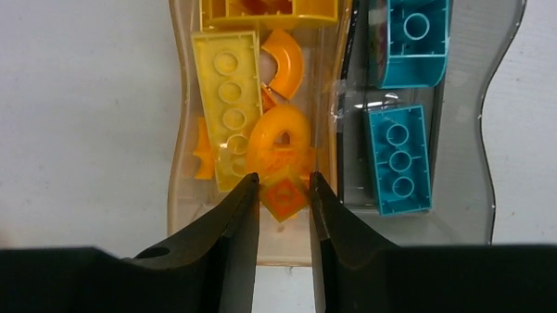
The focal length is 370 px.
Would panning the wrist camera slightly left bring the amber bin near (177, 48) nearer the image centre? -> Yes
Measuring sideways from the amber bin near (177, 48), which edge of the frame, left or right, could a ruler reach in the shortest distance? -> Left
